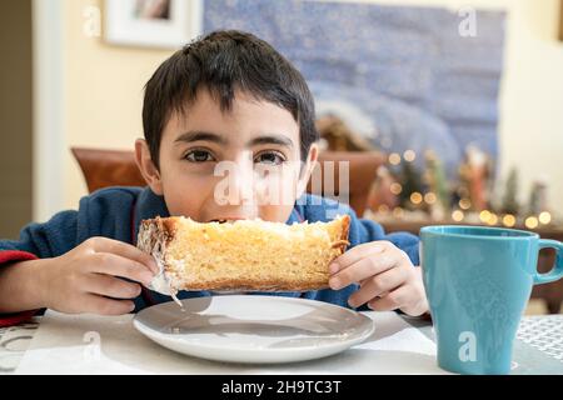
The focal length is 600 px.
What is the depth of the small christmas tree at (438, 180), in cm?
296.3
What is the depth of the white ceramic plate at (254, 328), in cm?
73.8
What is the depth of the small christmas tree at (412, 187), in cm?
294.3
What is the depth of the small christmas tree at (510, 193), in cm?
292.0
